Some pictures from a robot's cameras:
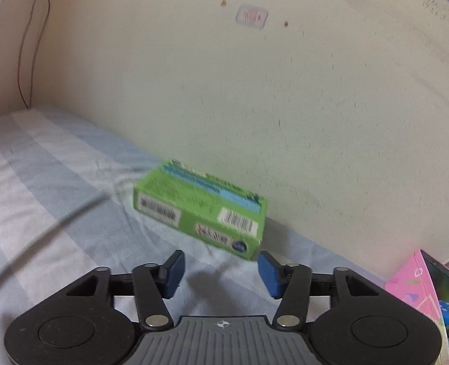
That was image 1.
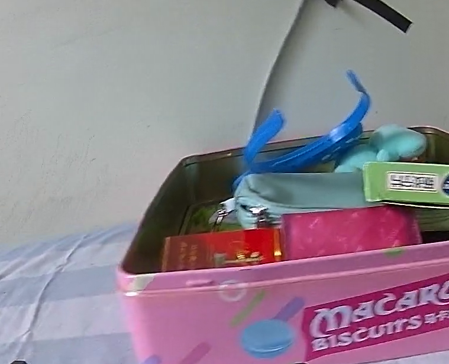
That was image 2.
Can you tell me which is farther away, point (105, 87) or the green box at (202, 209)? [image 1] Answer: point (105, 87)
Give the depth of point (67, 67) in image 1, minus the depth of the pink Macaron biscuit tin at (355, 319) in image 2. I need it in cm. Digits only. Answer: 11.9
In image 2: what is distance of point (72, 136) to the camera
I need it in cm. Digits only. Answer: 49.9
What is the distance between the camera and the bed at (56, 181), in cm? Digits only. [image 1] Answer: 20.2
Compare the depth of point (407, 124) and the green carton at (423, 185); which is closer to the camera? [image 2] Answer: green carton at (423, 185)
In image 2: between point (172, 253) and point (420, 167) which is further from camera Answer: point (172, 253)
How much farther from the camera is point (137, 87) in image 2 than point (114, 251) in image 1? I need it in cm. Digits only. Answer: 32.5
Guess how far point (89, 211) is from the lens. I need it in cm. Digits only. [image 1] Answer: 18.6
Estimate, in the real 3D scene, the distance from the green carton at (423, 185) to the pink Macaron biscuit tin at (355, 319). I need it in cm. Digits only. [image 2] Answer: 10.1
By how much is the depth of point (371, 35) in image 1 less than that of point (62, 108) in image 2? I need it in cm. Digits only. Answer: 32.6
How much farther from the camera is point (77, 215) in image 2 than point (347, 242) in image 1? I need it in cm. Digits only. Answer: 26.4
